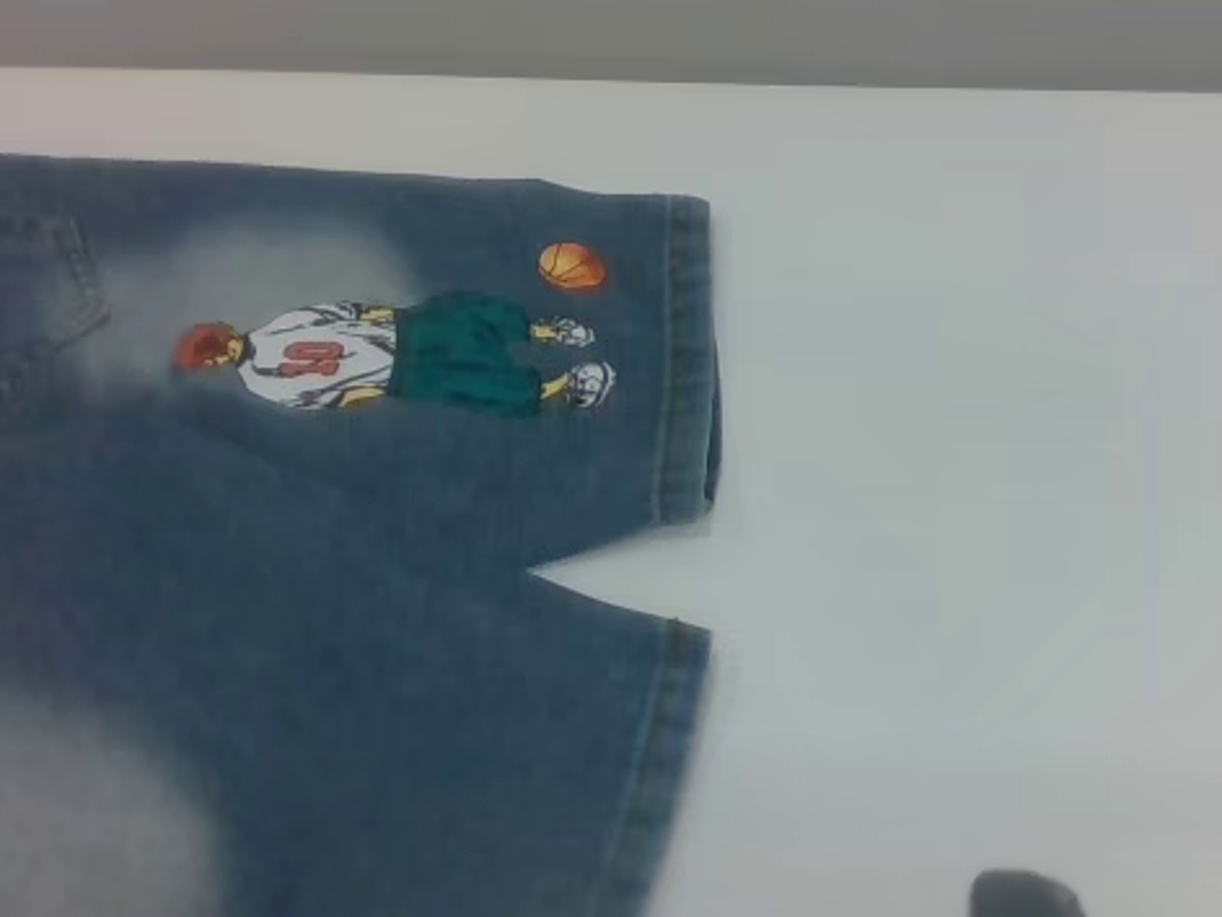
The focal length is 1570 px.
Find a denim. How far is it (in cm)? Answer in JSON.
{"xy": [311, 783], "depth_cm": 49.9}
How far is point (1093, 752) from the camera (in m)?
0.515
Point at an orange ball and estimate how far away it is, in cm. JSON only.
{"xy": [570, 265], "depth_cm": 64.9}
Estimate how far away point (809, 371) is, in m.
0.623
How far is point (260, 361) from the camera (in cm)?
60.7
